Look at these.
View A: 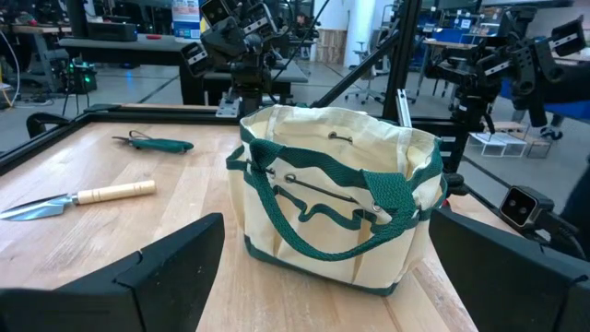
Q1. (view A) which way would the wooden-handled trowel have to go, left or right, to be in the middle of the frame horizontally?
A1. Right.

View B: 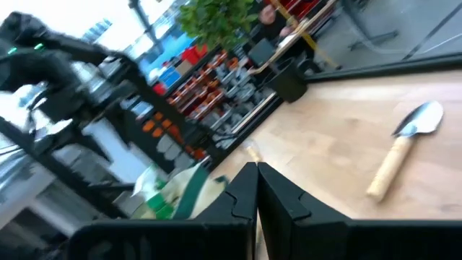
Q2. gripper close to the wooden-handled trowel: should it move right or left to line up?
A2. Right.

